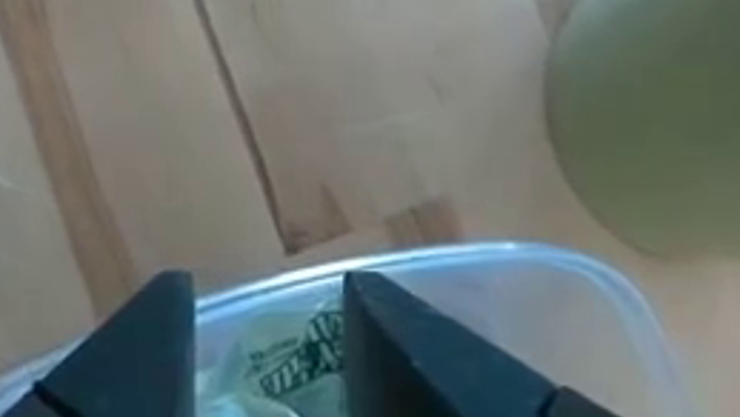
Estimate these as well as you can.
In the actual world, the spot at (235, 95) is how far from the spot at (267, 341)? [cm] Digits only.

5.5

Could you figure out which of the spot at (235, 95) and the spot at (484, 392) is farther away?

spot at (235, 95)

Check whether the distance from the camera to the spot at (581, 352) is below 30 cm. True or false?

true

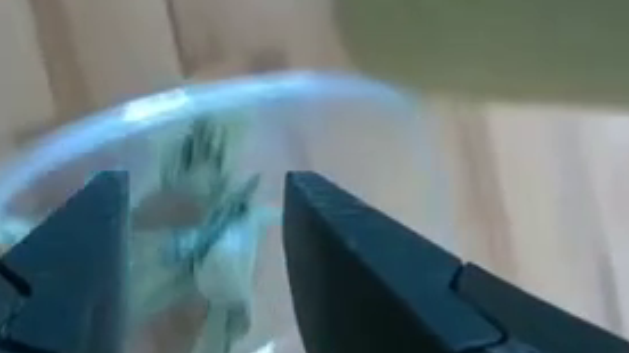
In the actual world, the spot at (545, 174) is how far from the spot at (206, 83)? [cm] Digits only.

19.2

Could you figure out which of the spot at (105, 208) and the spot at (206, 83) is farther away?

spot at (206, 83)

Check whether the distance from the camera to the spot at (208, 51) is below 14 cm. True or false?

false

